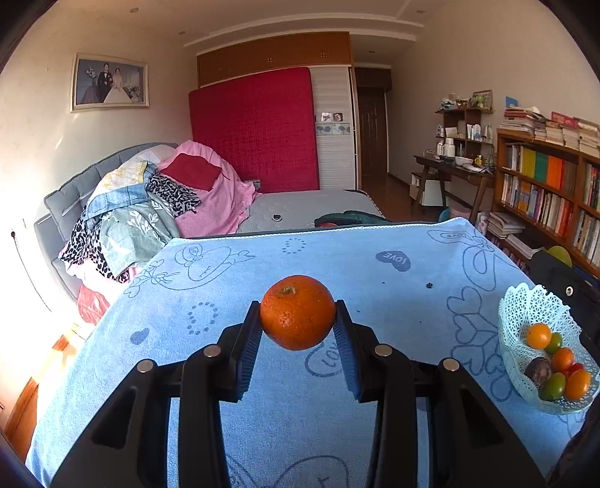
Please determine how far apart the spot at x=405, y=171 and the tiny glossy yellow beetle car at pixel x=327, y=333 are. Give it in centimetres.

not found

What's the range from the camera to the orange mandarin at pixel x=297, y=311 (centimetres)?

10

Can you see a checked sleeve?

no

